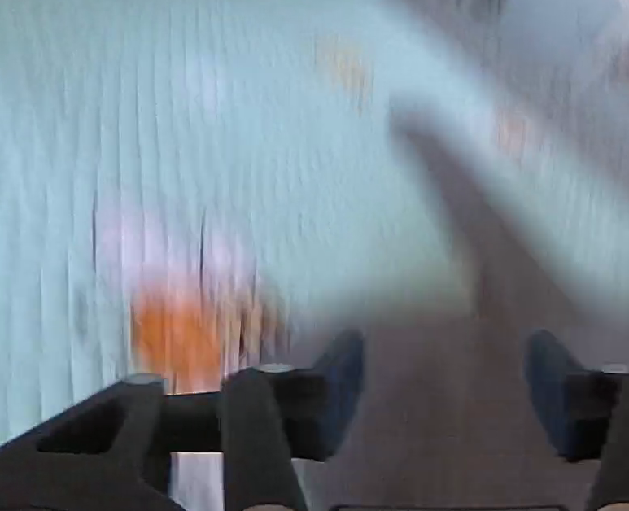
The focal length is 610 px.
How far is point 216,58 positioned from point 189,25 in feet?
0.19

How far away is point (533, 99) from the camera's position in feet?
4.06

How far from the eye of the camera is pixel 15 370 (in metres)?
0.27

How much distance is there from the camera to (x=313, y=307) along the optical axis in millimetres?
426

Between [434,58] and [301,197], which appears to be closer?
[301,197]

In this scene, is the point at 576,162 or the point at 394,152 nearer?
the point at 394,152

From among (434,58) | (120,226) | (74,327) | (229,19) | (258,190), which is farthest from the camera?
(434,58)

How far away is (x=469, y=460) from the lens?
1.290 ft

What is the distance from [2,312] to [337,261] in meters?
0.27

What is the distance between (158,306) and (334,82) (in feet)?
1.42

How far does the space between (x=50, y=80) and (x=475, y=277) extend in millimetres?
417

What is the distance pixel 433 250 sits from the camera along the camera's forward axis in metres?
0.56

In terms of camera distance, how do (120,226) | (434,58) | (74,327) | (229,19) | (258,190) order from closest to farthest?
(74,327)
(120,226)
(258,190)
(229,19)
(434,58)

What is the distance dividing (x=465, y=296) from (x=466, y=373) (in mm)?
98

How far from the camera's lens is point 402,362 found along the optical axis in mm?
434

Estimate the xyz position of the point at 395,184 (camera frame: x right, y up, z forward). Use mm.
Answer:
(83, 72, 617)

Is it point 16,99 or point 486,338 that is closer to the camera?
point 16,99

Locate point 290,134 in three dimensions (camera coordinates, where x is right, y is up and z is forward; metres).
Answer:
(-0.024, 0.112, 0.565)

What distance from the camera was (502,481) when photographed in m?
0.39

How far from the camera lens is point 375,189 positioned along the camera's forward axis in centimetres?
58.7

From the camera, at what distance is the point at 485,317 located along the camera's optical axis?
1.740 ft

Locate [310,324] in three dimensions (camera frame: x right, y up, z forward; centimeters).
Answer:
(-0.3, -4.6, 41.2)

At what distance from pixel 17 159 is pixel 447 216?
43.2cm
